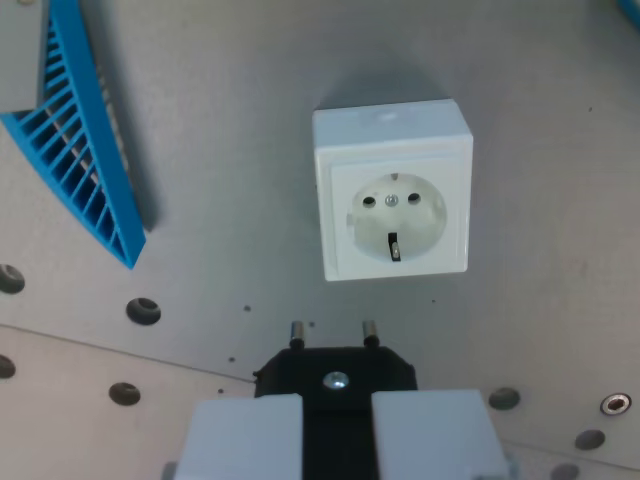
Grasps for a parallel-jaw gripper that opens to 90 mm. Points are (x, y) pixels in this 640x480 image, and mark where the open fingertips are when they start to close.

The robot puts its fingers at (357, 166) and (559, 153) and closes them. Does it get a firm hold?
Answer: No

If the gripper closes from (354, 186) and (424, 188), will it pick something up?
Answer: No

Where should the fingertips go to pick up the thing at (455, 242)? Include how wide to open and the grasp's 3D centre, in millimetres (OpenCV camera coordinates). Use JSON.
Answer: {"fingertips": [[296, 191], [483, 178]], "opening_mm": 83, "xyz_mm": [29, -27, 267]}

